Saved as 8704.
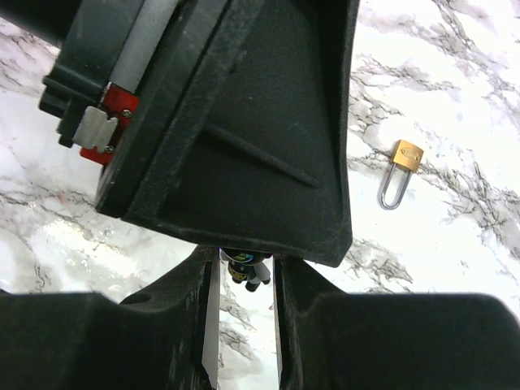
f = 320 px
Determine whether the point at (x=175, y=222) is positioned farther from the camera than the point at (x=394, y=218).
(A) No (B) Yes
(A)
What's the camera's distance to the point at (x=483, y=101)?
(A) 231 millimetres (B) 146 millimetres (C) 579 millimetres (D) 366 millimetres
(D)
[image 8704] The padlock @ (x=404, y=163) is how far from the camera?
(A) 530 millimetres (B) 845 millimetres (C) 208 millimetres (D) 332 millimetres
(D)
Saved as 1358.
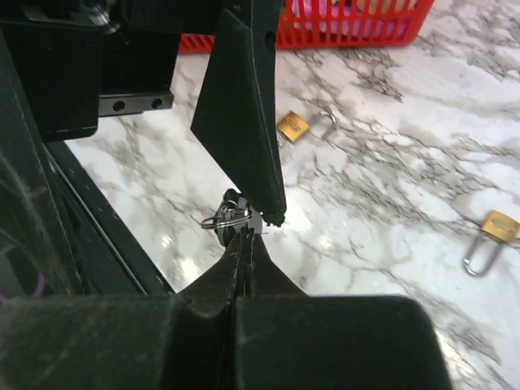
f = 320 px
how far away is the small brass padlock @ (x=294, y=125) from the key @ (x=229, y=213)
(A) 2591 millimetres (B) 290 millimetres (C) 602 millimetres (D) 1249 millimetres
(B)
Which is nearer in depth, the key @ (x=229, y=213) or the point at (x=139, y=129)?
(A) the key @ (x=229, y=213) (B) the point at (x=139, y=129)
(A)
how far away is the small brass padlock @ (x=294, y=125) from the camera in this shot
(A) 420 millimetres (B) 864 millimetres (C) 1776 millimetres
(A)
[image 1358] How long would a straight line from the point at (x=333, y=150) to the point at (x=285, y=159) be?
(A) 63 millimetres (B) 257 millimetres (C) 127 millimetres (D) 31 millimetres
(A)
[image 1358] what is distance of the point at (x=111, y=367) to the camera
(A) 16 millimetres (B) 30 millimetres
(B)
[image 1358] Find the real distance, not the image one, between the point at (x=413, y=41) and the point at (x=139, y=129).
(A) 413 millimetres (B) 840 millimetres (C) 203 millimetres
(A)
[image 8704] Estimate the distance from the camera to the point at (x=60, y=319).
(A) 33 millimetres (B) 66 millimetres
(A)
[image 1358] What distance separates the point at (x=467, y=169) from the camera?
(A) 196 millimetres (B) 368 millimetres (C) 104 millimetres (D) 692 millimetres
(B)
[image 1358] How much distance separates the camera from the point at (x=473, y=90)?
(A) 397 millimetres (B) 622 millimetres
(A)
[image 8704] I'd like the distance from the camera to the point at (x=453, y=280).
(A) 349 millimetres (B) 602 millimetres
(A)
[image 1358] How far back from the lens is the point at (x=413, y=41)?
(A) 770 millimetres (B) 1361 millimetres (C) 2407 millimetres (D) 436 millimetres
(D)
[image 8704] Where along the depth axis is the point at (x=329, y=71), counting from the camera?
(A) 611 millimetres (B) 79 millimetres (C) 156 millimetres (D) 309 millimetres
(B)
